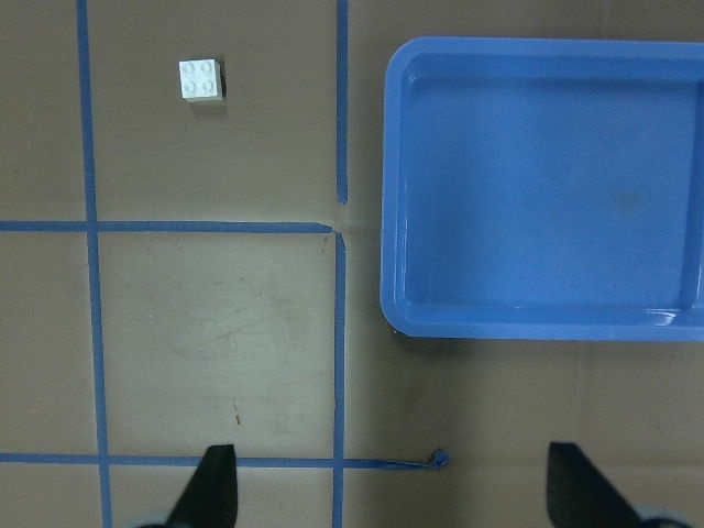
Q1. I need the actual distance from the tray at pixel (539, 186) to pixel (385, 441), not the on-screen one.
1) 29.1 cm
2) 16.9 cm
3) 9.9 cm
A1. 1

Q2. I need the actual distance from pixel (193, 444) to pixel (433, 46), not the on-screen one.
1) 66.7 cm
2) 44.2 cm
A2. 2

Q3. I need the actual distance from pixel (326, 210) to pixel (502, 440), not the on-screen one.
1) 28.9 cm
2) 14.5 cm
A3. 1

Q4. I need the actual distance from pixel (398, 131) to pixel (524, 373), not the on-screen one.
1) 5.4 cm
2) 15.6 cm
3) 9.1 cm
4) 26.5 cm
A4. 4

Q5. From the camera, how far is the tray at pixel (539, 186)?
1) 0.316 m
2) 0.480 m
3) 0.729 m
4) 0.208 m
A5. 2

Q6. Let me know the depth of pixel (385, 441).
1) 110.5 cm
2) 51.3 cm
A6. 2

